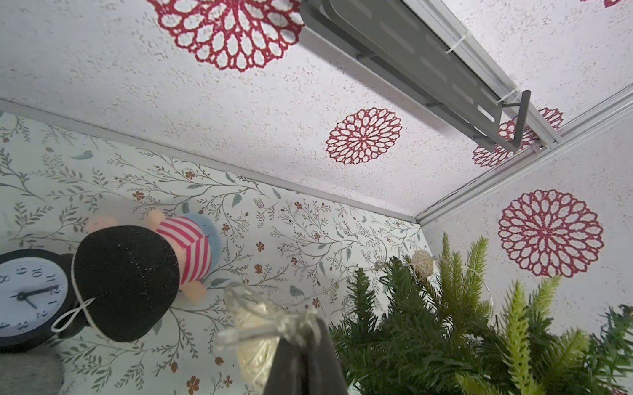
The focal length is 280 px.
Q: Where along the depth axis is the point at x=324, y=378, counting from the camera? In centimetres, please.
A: 6.9 centimetres
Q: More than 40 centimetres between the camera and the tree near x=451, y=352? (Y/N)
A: N
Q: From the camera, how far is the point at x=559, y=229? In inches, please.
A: 28.5 inches
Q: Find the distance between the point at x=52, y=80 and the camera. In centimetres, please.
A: 39.3 centimetres
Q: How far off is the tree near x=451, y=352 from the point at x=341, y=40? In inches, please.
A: 12.5 inches
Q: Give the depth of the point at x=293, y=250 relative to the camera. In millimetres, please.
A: 553 millimetres
